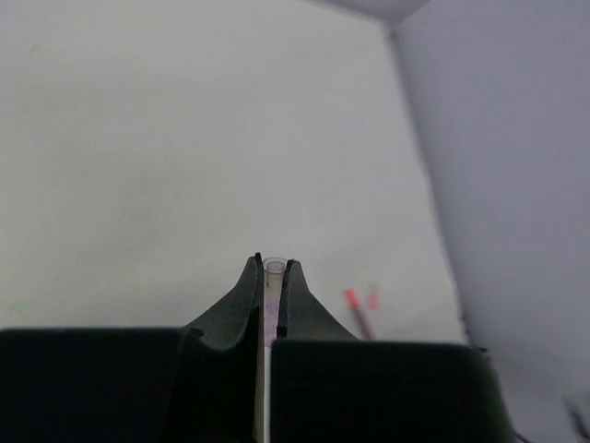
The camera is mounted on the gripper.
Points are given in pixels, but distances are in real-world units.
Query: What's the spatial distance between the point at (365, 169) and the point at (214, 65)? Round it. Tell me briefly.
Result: I get 27 cm.
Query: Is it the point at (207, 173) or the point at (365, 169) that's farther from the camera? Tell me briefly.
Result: My answer is the point at (365, 169).
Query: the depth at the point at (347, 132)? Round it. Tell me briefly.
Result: 55 cm from the camera.
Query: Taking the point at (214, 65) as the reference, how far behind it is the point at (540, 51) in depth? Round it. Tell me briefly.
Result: Close to 16 cm.
